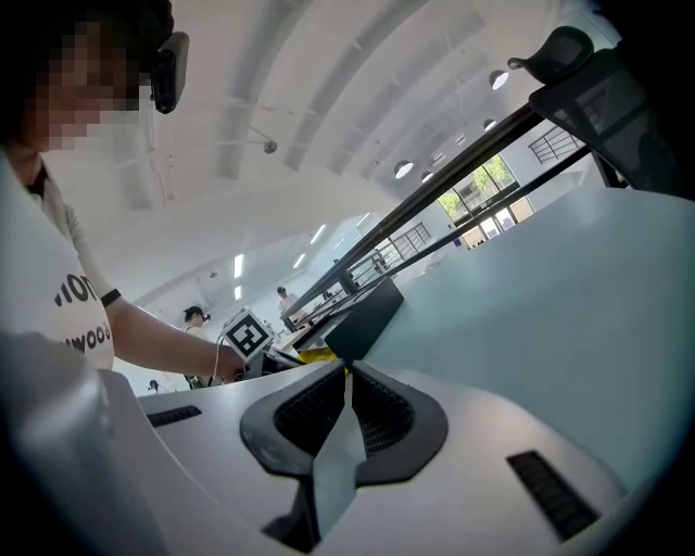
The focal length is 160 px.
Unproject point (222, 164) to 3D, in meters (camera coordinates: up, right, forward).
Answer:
(1.857, -2.055, 1.999)

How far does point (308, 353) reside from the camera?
0.382 meters

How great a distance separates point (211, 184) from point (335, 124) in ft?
8.521

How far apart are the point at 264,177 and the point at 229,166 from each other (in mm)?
778

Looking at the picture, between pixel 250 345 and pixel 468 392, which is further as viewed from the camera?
pixel 250 345

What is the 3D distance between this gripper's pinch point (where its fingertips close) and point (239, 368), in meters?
0.277

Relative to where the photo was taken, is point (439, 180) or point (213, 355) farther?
point (439, 180)

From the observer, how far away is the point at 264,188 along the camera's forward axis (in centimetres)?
287.3

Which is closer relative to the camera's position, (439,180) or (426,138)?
(439,180)

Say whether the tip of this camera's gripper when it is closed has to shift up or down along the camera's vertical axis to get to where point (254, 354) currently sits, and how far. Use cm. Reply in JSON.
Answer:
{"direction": "down", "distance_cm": 7.8}

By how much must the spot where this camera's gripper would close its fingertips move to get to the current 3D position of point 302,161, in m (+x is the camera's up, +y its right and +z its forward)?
(2.586, -0.976, 2.985)

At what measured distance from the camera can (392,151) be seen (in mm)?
3952

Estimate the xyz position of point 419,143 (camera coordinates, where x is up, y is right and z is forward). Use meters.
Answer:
(4.044, 2.169, 3.949)

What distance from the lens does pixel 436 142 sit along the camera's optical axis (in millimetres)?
3988

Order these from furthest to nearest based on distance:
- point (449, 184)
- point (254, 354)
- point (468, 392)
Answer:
point (449, 184) > point (254, 354) > point (468, 392)

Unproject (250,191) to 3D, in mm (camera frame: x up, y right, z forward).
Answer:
(1660, -1874, 2705)

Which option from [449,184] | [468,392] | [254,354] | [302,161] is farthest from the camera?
[302,161]

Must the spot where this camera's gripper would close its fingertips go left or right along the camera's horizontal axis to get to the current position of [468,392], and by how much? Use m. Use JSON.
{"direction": "right", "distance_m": 0.125}

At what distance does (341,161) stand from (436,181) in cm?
407.3

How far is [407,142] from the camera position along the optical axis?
149.77 inches

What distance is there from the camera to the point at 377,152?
381.2cm

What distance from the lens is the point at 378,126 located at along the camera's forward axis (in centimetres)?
300.0

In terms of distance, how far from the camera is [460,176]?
474 mm

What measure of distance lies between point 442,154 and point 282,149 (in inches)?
195.06

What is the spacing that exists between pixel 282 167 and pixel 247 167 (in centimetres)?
77.4

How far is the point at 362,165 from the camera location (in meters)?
4.066

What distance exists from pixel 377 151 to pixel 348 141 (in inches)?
40.67
